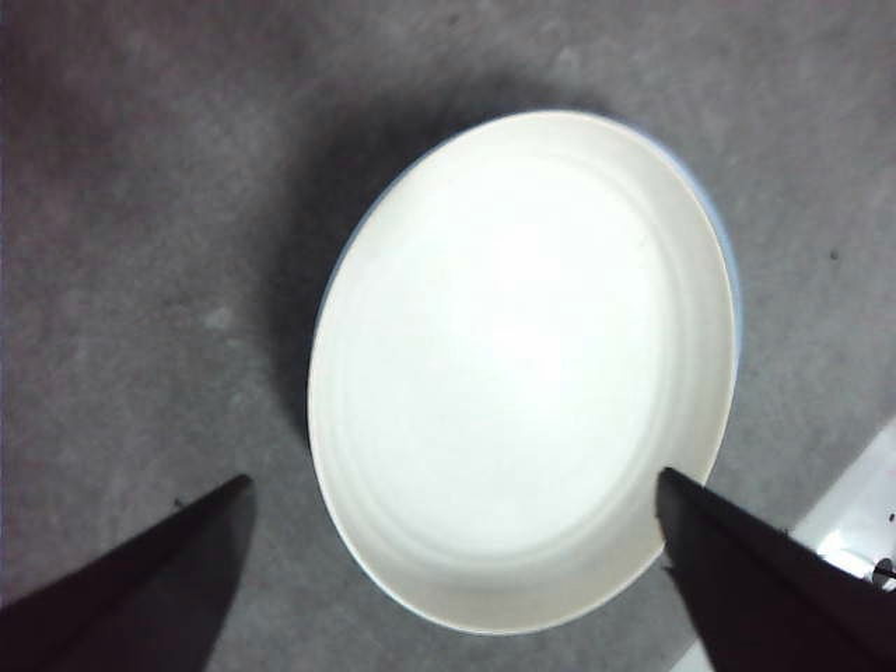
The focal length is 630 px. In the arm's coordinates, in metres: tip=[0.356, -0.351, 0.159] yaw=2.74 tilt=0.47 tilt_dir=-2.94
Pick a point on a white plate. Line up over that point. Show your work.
White plate: at (527, 335)
Spot straight below the gripper: (338, 390)
Error right in the picture ≈ 0.085 m
Error up in the picture ≈ 0.014 m
Picture right, in the arm's axes = (cos(yaw), sin(yaw)) = (cos(2.74), sin(2.74)) = (-0.920, 0.391)
Picture up, in the arm's axes = (-sin(yaw), cos(yaw)) = (-0.391, -0.920)
Move = error right × picture right + error up × picture up = 0.085 × (-0.920, 0.391) + 0.014 × (-0.391, -0.920) = (-0.084, 0.020) m
Target = tip + move = (0.356, -0.351) + (-0.084, 0.020) = (0.272, -0.331) m
Distance to move = √((-0.084)² + 0.020²) = 0.086 m
Lined up before the move (within 0.02 m)? 0.086 ≥ 0.02, so no
